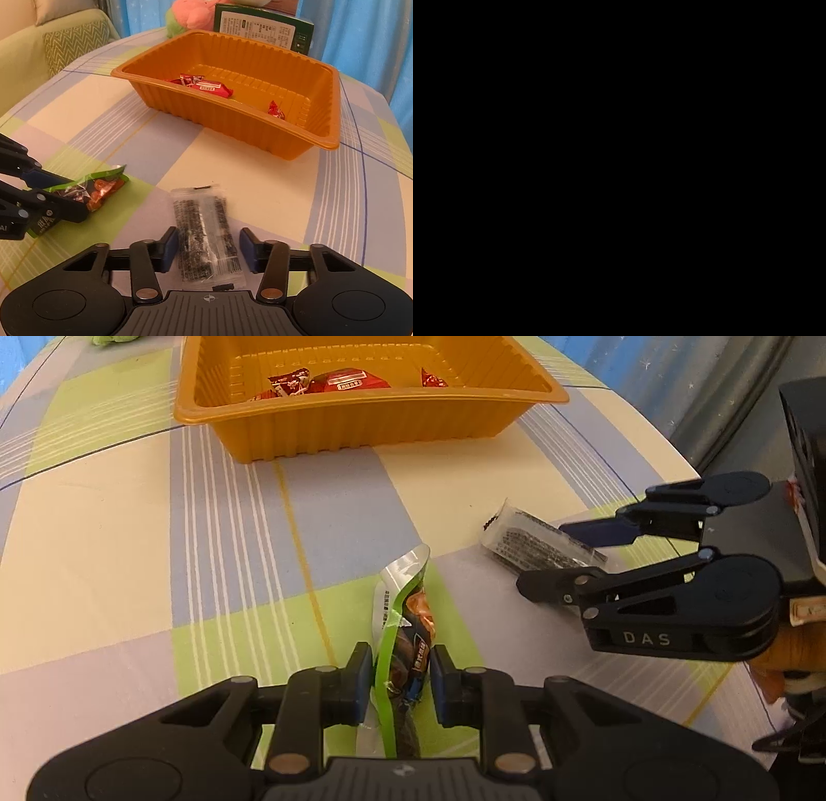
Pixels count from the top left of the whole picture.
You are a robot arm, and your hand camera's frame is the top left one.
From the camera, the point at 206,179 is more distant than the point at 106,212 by 0.031 metres.
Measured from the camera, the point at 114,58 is 0.421 metres away.
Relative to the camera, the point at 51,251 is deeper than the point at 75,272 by 0.087 metres.
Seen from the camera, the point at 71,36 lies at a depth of 0.829 metres.
